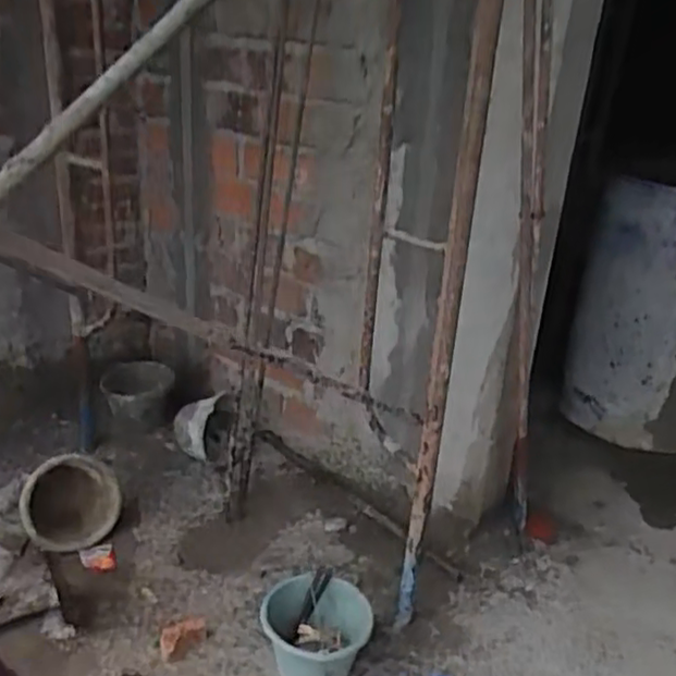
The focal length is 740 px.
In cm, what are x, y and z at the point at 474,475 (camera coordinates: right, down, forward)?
(38.1, 38.5, 205.6)

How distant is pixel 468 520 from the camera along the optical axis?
209.4cm

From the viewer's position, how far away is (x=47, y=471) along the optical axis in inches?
79.10

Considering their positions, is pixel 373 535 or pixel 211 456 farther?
pixel 211 456

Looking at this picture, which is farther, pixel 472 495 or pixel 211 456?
pixel 211 456

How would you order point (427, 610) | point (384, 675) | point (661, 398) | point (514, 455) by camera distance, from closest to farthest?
point (384, 675)
point (427, 610)
point (514, 455)
point (661, 398)

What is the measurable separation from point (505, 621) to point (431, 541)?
27.8 cm

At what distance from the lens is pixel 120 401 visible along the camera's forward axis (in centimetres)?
253.2

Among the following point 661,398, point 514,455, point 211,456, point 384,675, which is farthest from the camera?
point 661,398

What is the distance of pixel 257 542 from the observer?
2.03 metres

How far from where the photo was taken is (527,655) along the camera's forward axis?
5.645ft

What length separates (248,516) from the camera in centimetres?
212.9

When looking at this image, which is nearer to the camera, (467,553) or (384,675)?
(384,675)

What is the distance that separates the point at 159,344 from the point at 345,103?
4.363 ft

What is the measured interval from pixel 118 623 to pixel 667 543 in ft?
5.09

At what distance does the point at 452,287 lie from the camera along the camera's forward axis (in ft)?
4.79

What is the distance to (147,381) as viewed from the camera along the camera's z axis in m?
2.52

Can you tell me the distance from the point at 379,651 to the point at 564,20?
1422mm

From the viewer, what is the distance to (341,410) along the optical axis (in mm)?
2212

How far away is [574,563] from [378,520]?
551mm

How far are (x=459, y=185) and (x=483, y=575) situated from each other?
3.564ft

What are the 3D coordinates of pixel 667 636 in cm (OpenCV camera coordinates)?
(82.8, 74.9, 182.1)

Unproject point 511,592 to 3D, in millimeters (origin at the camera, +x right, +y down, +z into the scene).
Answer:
(454, 669, 1910)
